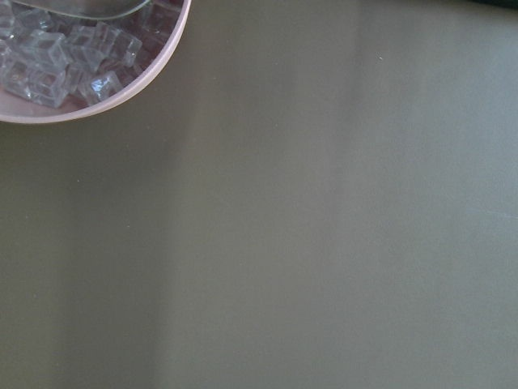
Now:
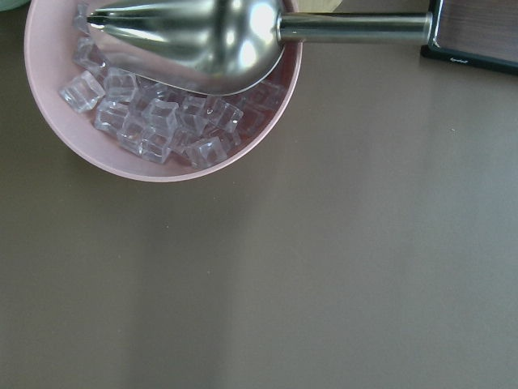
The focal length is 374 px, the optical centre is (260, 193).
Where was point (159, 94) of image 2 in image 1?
[42, 24]
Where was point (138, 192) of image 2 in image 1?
[41, 144]
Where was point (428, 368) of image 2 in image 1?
[362, 305]
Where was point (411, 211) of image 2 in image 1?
[340, 147]
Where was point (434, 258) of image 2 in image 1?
[364, 194]
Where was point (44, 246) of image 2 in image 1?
out of view
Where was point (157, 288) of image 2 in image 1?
[74, 247]
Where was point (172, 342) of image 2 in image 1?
[96, 303]
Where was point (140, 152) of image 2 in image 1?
[29, 96]
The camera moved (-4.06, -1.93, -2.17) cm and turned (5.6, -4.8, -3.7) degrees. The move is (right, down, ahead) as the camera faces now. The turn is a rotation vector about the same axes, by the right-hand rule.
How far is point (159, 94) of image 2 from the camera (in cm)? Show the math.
Same point in image 1: (42, 24)
Lens distortion: small
With the camera's turn undone = (42, 24) rotated by (-5.6, 4.8, 3.7) degrees = (99, 61)
Shift in x = 99 - 159 = -60 px
Pixels from centre = 99 - 260 = -161 px
Depth = (focal length * move right - pixels from centre * move ahead) / shift = (374 * (-4.06) - (-161) * (-2.17)) / (-60) = (-1518.44 - 349.37) / (-60) = -1867.81 / (-60) = 31.1 cm
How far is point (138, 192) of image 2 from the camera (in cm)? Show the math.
Same point in image 1: (41, 144)
Lens distortion: small
With the camera's turn undone = (41, 144) rotated by (-5.6, 4.8, 3.7) degrees = (85, 170)
Shift in x = 85 - 138 = -53 px
Pixels from centre = 85 - 260 = -175 px
Depth = (focal length * move right - pixels from centre * move ahead) / shift = (374 * (-4.06) - (-175) * (-2.17)) / (-53) = (-1518.44 - 379.75) / (-53) = -1898.19 / (-53) = 35.8 cm
